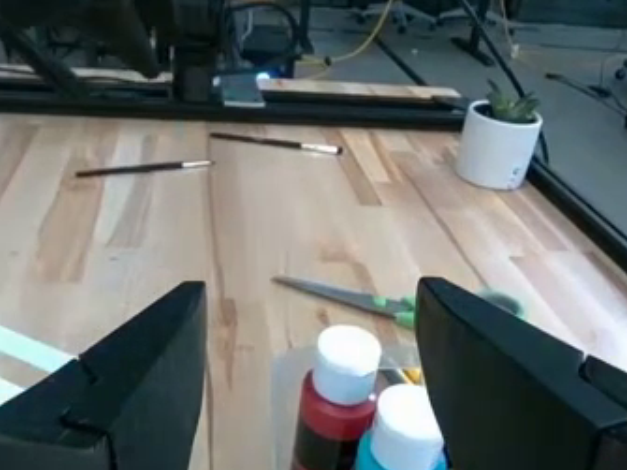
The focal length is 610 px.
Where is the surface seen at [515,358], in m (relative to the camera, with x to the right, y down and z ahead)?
(0.025, 0.015, 0.077)

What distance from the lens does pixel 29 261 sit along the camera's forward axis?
0.445m

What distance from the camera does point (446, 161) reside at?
701mm

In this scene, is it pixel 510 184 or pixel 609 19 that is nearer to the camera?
pixel 510 184

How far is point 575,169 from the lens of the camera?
9.859 feet

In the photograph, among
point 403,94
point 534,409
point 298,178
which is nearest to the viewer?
point 534,409

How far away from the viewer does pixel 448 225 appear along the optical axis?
0.571 meters

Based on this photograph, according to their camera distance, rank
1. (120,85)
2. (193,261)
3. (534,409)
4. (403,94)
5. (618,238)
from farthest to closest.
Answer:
(403,94)
(120,85)
(618,238)
(193,261)
(534,409)

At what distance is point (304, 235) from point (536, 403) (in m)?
0.457

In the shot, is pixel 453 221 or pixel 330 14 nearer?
pixel 453 221

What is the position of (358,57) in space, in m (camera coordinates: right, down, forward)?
(0.304, -1.229, 4.191)

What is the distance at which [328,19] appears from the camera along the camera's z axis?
16.060 ft

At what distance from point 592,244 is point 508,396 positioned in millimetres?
549

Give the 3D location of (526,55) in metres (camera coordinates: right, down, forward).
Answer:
(1.677, -1.424, 4.880)

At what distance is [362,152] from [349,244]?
0.199 m

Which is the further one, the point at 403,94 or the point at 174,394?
the point at 403,94

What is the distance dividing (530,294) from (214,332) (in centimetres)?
25.1

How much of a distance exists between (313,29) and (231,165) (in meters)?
4.404

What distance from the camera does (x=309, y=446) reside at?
26.1 centimetres

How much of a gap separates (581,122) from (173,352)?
154.87 inches

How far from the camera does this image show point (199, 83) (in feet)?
2.311

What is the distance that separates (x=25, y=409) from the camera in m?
0.061

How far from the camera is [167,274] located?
0.455 metres
